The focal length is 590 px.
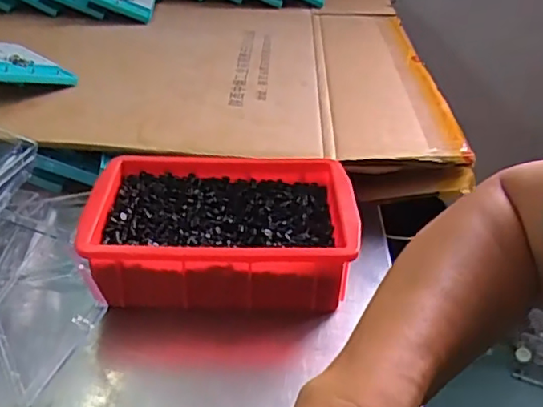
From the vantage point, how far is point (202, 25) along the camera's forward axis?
81.2 cm

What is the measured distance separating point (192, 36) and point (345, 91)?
0.233 m

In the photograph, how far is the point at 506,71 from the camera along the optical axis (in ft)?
4.635

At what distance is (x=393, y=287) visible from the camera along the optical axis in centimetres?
33.2

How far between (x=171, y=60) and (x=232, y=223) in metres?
0.297

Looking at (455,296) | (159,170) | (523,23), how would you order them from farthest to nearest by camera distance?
(523,23)
(159,170)
(455,296)

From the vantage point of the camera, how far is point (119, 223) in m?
0.448

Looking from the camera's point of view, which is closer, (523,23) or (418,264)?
(418,264)

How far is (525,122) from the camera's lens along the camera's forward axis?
59.62 inches

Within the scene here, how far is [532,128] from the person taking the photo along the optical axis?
1.531 metres

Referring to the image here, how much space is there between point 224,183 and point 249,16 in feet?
1.434

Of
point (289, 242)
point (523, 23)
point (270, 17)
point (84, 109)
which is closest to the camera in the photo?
point (289, 242)

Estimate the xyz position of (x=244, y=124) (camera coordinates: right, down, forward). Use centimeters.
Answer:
(-2.7, -7.8, 57.8)

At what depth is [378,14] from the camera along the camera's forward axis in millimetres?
903

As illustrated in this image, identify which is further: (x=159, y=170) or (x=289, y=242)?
(x=159, y=170)

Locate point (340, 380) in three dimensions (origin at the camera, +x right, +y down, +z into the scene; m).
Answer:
(0.032, 0.082, 0.274)

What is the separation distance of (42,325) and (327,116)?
0.333 m

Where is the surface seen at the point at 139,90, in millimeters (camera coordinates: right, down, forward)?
(-139, -120, 615)

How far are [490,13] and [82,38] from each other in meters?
0.924

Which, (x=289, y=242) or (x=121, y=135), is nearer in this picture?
(x=289, y=242)

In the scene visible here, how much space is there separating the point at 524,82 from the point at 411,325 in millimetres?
1309

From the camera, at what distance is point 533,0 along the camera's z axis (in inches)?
50.94

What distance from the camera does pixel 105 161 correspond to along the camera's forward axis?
0.526 metres
